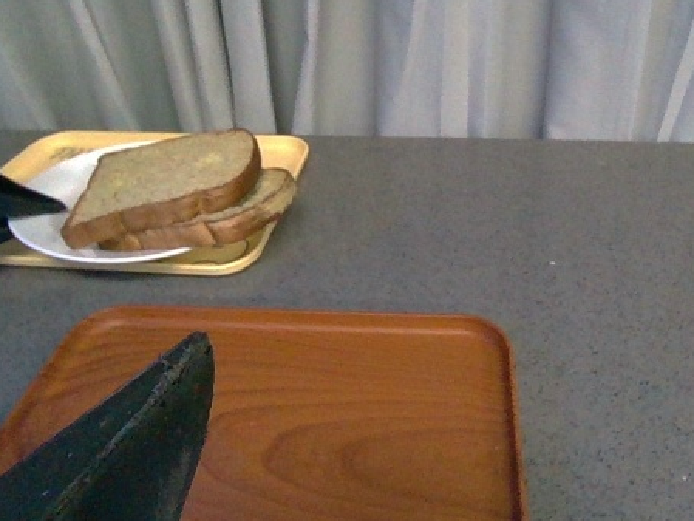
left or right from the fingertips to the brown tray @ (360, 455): left
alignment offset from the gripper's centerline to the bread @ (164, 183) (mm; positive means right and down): -206, 149
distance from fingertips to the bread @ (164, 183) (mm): 432
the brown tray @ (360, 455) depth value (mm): 354
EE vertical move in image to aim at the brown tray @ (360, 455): down
